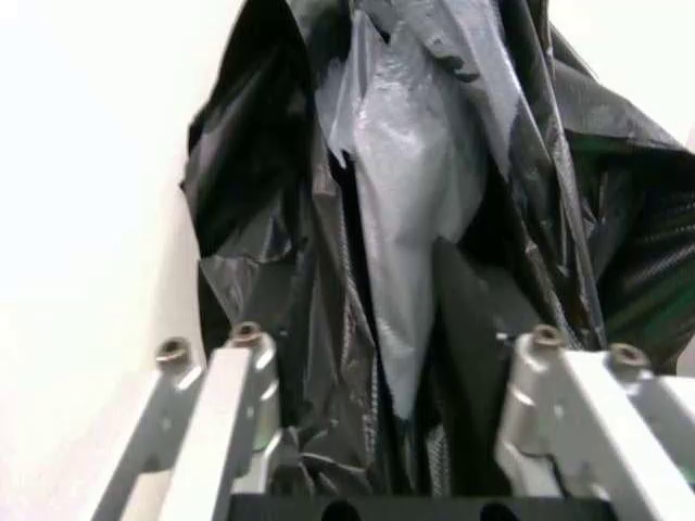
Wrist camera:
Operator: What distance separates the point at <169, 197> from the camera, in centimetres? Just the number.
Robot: 20.7
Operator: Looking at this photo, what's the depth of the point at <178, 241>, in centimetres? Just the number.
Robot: 21.3
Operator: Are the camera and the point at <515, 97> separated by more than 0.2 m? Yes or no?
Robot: No
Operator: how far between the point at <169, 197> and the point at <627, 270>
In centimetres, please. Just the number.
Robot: 23.2
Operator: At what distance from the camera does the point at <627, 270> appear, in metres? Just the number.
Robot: 0.148
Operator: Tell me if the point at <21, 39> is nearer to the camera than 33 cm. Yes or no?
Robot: Yes
